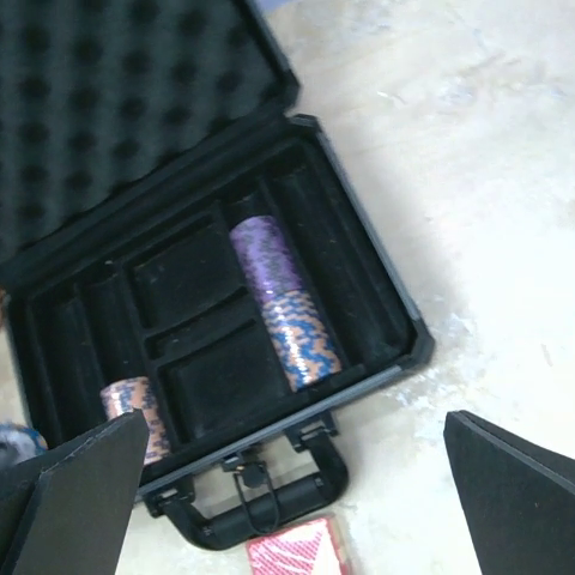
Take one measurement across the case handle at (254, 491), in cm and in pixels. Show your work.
Actual size ~ 5.1 cm
Opposite edges: (242, 464), (272, 531)
Size in pixels = sqrt((272 - 242)**2 + (531 - 464)**2) = 73 px
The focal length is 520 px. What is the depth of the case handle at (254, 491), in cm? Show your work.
Distance = focal length * actual size / size in pixels = 520 * 5.1 / 73 = 36.3 cm
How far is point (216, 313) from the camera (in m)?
0.433
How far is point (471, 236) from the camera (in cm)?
39.5
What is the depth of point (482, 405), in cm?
36.6
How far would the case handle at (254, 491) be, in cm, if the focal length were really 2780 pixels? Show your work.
Distance = focal length * actual size / size in pixels = 2780 * 5.1 / 73 = 194.2 cm
